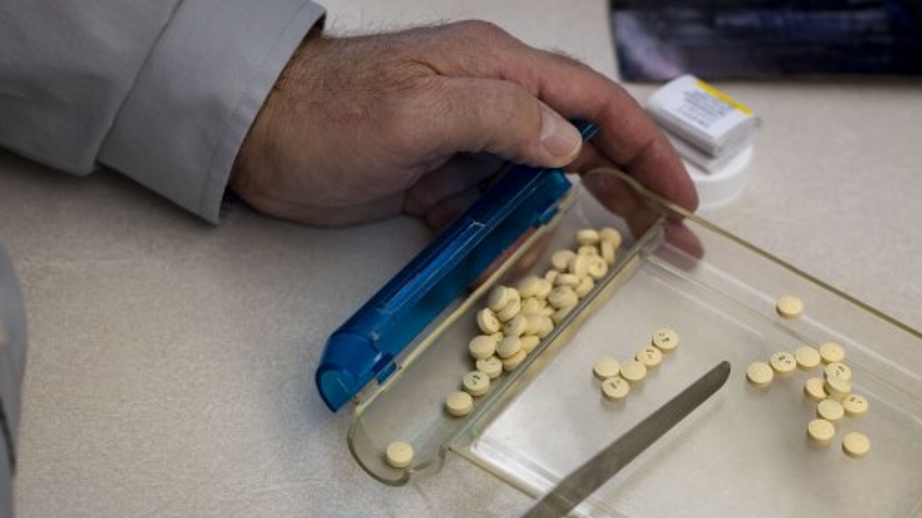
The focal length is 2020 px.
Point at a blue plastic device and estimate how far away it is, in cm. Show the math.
Location: (437, 278)
Endpoints: (320, 391), (594, 128)
Apparent span = √((594 - 320)² + (391 - 128)²) = 380 px
Real span ≈ 11.9 cm
Depth = focal length · real span / apparent span = 2020 · 11.9 / 380 = 63.3 cm
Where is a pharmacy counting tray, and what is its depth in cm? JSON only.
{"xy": [738, 444], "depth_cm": 62.7}
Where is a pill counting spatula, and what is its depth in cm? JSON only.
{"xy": [619, 453], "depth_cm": 60.3}
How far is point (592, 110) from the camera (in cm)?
66.5
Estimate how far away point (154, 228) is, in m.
0.68
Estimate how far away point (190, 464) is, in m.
0.61
